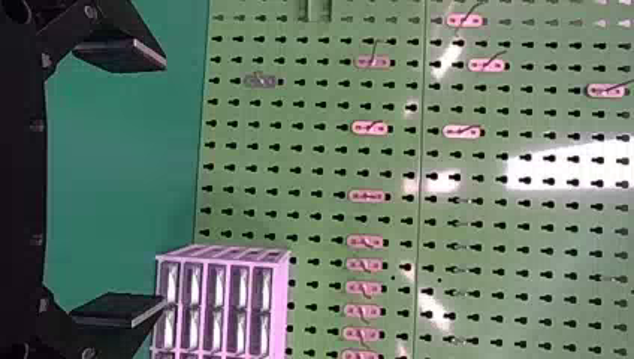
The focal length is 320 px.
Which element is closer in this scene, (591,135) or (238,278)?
(238,278)

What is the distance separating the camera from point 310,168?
0.72 m

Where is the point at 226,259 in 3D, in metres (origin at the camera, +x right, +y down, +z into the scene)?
(-0.160, 0.139, 0.577)

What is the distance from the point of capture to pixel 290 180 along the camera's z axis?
718 millimetres

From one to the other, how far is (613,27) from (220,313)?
992 mm

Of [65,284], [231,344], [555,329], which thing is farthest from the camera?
[555,329]

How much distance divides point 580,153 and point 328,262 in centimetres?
59.2

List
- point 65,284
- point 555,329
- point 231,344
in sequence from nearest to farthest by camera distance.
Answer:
1. point 65,284
2. point 231,344
3. point 555,329

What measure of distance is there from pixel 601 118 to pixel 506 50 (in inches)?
9.85

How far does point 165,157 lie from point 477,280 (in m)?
0.68

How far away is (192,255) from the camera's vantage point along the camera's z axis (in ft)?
1.97

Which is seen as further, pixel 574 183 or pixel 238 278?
pixel 574 183

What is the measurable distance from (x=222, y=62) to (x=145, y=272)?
476 mm

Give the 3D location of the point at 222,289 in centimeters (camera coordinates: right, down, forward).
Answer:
(-16.3, 18.7, 55.9)

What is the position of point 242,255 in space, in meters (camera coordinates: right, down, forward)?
(-0.142, 0.142, 0.626)

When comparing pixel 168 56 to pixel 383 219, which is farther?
pixel 383 219

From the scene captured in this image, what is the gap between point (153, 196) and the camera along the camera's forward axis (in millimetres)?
558

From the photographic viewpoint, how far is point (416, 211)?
2.298 ft

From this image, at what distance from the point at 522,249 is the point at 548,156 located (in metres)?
0.21

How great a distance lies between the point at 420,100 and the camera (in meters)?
0.71

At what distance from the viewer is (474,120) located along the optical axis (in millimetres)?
701

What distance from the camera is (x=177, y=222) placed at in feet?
2.11

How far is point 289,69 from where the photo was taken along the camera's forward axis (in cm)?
72.8
